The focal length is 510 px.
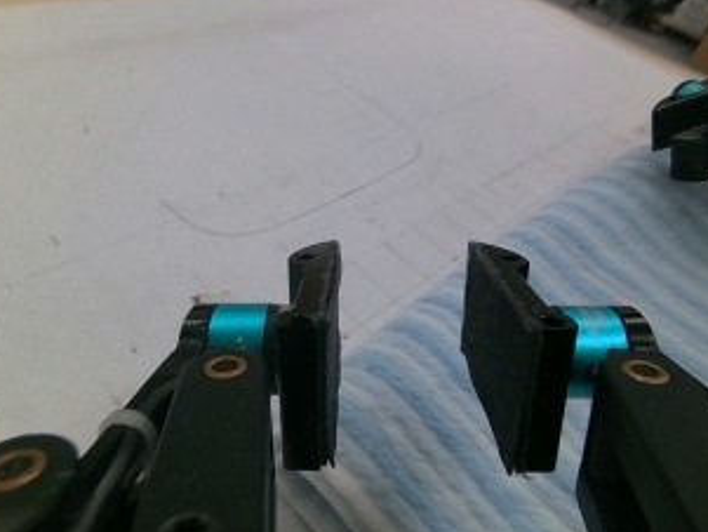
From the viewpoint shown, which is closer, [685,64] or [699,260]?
[699,260]

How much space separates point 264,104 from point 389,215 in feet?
0.333

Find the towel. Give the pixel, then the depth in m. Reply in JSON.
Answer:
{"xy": [680, 288], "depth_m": 0.231}

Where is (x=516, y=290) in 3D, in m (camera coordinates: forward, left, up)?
(0.086, -0.027, -0.004)

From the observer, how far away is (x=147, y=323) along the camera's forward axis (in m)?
0.167

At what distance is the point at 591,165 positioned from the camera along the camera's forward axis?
0.307 metres

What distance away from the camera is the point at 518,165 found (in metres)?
0.288

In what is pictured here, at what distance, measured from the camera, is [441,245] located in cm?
22.5

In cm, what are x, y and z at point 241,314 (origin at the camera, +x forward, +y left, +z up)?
(8.4, 1.9, -0.8)

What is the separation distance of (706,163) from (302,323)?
223 millimetres

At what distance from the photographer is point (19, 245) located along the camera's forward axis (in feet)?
0.584

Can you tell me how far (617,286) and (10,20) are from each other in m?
0.348

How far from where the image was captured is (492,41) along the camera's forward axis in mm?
422

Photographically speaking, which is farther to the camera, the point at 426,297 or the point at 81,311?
the point at 426,297

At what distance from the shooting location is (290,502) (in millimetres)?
130

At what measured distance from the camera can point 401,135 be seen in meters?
0.284

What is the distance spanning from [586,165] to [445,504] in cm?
23.7

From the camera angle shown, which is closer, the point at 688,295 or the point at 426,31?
the point at 688,295
